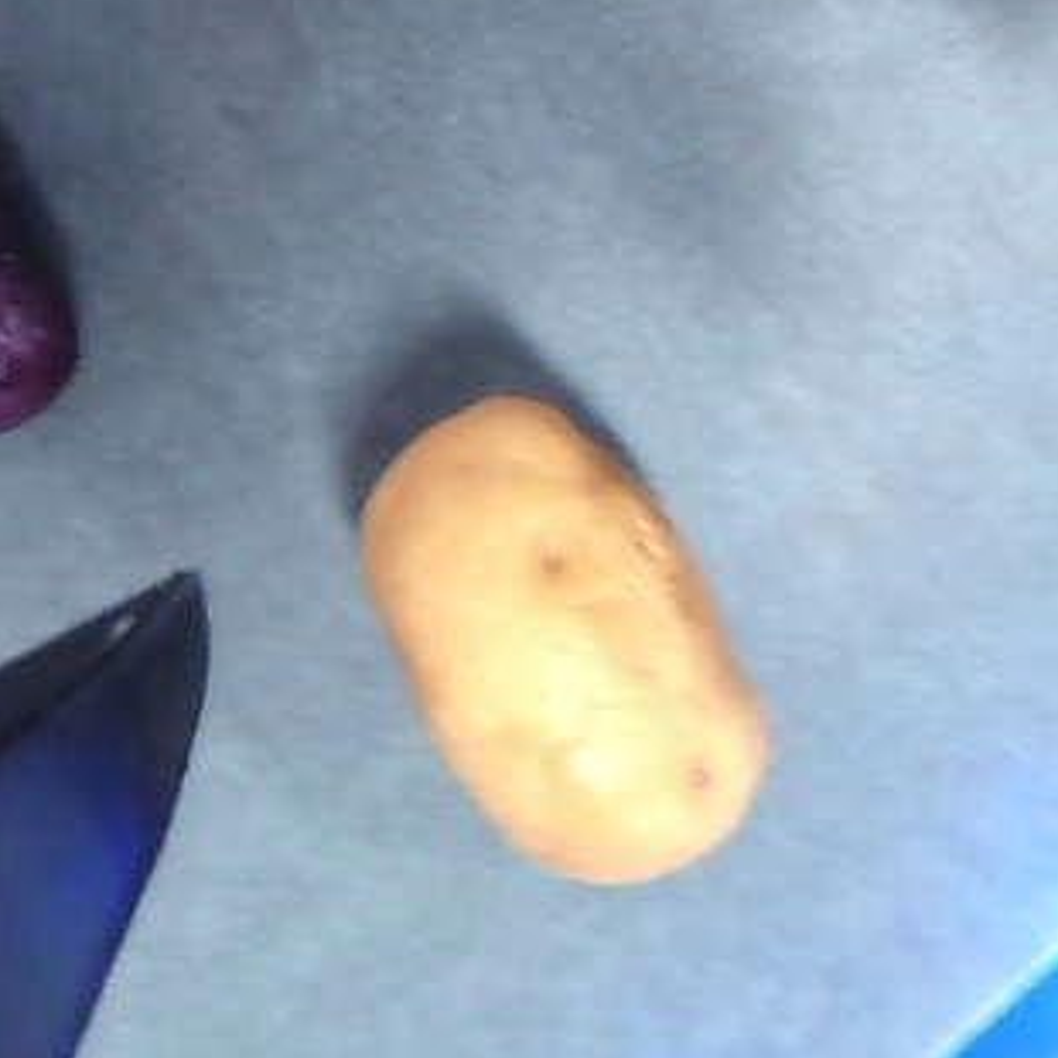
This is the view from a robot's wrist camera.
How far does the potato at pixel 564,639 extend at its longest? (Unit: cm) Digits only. 8.9
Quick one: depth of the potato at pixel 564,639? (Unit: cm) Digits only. 26.1
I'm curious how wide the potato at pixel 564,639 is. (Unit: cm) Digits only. 5.4
